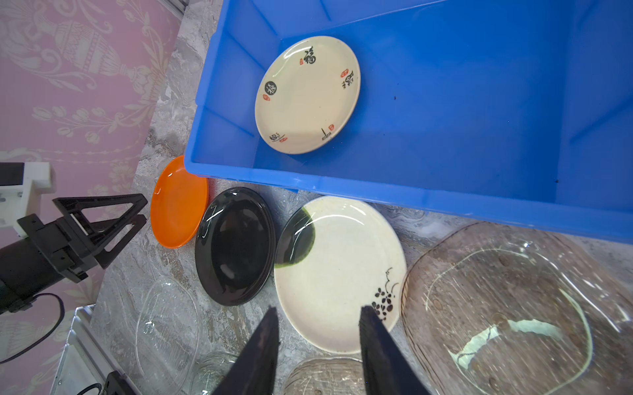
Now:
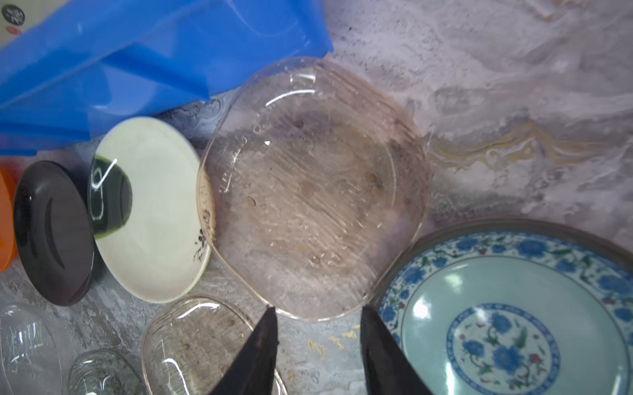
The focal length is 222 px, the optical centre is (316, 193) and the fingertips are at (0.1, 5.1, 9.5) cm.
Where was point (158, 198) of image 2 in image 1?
[337, 257]
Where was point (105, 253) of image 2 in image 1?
[278, 281]
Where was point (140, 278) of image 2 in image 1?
[299, 315]
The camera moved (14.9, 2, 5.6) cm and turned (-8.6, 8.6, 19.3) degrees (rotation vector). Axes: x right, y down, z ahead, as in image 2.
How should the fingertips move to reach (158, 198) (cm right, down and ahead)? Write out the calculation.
In image 1: (337, 257)
Lens distortion: small
With the camera's turn undone = (337, 257) rotated by (8.6, -8.6, -19.3) degrees = (318, 218)
Parallax in x = 318 - 158 = 160 px
Pixels from centre = 318 - 316 = 2 px
Depth = (focal length · move right - pixels from centre · move ahead) / parallax = (222 · 14.9 - 2 · 5.6) / 160 = (3307.8 - 11.2) / 160 = 3296.6 / 160 = 20.6 cm
Right of the camera = (x - centre x) · depth / focal length = (158 - 316) · 20.6 / 222 = -14.7 cm
Down from the camera = (y - centre y) · depth / focal length = (198 - 193) · 20.6 / 222 = 0.5 cm
Offset = (right, down, depth) - fingertips = (-14.7, 0.5, 20.6) - (0.1, 5.1, 9.5) = (-14.8, -4.6, 11.1) cm
If I closed now, would that point be between the fingertips? no
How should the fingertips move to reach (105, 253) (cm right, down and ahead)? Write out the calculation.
In image 1: (278, 281)
Lens distortion: small
With the camera's turn undone = (278, 281) rotated by (8.6, -8.6, -19.3) degrees = (272, 259)
Parallax in x = 272 - 105 = 167 px
Pixels from centre = 272 - 316 = -44 px
Depth = (focal length · move right - pixels from centre · move ahead) / parallax = (222 · 14.9 - (-44) · 5.6) / 167 = (3307.8 - (-246.4)) / 167 = 3554.2 / 167 = 21.3 cm
Right of the camera ≈ -20.3 cm
Down from the camera ≈ 5.4 cm
Offset = (right, down, depth) - fingertips = (-20.3, 5.4, 21.3) - (0.1, 5.1, 9.5) = (-20.4, 0.3, 11.8) cm
If I closed now, would that point be between the fingertips? no
